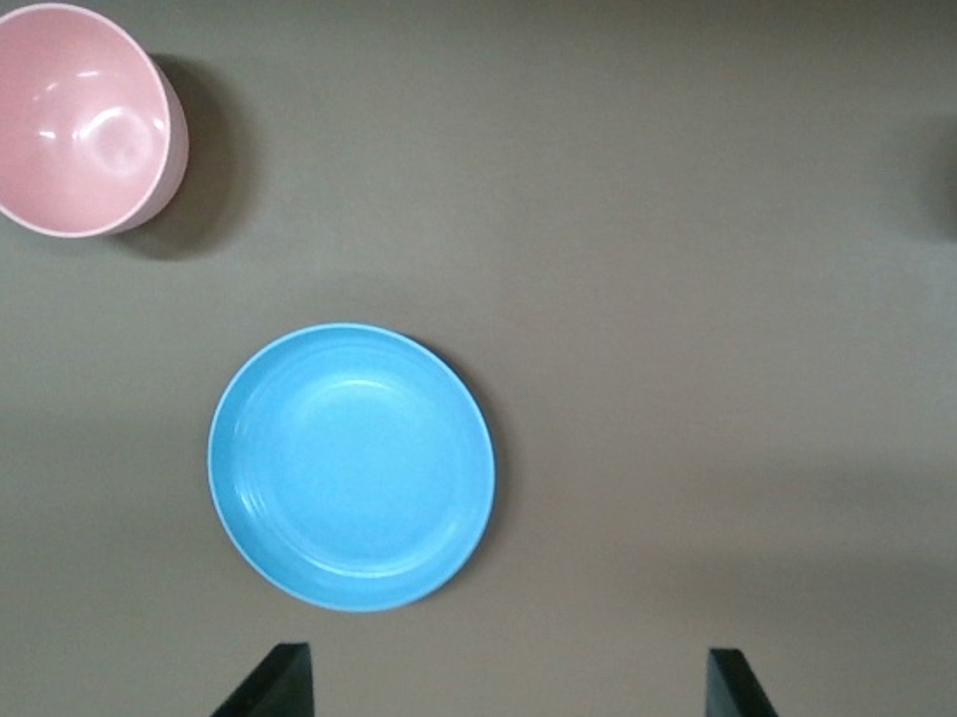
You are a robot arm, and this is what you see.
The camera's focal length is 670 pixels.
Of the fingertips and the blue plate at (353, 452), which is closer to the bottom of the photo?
the fingertips
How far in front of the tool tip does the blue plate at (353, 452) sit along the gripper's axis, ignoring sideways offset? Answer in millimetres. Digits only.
313
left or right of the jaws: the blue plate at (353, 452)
left
